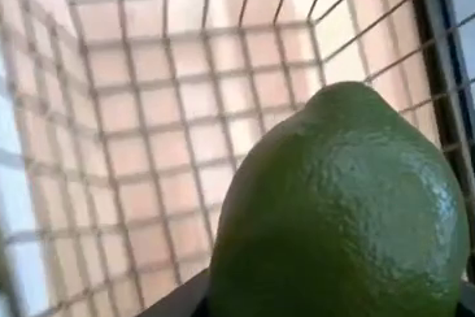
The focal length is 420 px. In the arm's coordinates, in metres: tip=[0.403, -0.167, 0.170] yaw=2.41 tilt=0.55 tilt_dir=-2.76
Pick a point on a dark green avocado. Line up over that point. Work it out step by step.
Dark green avocado: at (338, 266)
Going straight down, the gripper lands at: (314, 293)
Gap right in the image ~ -0.011 m, after correcting for the viewing angle (in raw pixels, the point is right of the landing spot)
Gap up in the image ~ 0.006 m
Image right, in the arm's axes = (cos(yaw), sin(yaw)) = (cos(2.41), sin(2.41)) = (-0.744, 0.668)
Image up, in the arm's axes = (-sin(yaw), cos(yaw)) = (-0.668, -0.744)
Move = gap right * image right + gap up * image up = -0.011 * (-0.744, 0.668) + 0.006 * (-0.668, -0.744) = (0.004, -0.012) m
Goal = tip + move = (0.403, -0.167) + (0.004, -0.012) = (0.407, -0.179) m
Distance to move = sqrt(0.004**2 + (-0.012)**2) = 0.013 m
Lined up already (within 0.02 m)? 0.013 < 0.02, so yes
